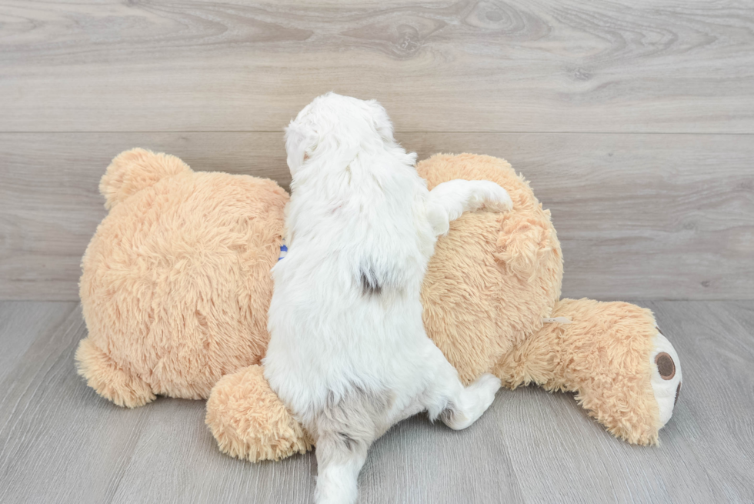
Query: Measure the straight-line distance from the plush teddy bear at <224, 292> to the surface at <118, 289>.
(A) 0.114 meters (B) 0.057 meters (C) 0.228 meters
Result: A
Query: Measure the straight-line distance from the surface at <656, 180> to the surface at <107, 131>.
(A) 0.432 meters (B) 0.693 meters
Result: B
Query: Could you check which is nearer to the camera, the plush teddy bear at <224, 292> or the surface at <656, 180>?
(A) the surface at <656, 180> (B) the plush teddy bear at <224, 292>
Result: B
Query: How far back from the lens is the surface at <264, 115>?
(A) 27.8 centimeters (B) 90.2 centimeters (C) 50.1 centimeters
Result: B
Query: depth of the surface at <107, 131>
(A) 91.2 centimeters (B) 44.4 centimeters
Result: A
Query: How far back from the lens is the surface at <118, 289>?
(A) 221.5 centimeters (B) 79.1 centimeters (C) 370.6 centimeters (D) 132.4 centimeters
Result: B
